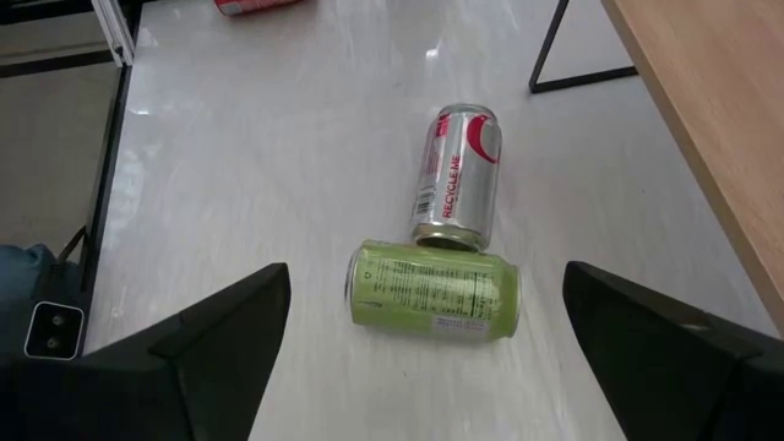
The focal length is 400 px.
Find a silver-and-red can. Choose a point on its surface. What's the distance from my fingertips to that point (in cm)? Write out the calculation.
Where the fingertips would meet: pixel (429, 288), depth ≈ 10.9 cm
Silver-and-red can: pixel (453, 212), depth ≈ 29.5 cm
Ahead = object depth - fingertip depth = 29.5 - 10.9 = 18.6 cm
Right of the fingertips ≈ 3.6 cm
Down from the fingertips ≈ -2.4 cm
Straight-line distance = √(ahead² + right² + down²) = √(18.6² + 3.6² + (-2.4)²) = 19.1 cm
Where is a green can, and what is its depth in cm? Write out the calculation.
Location: (423, 289)
Opposite edges: (347, 281), (520, 301)
Apparent span = √((520 - 347)² + (301 - 281)²) = 174 px
Real span ≈ 12.1 cm
Depth = focal length · real span / apparent span = 400 · 12.1 / 174 = 27.8 cm
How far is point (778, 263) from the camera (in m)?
0.18
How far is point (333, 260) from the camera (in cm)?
35.7
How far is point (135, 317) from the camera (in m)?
0.35
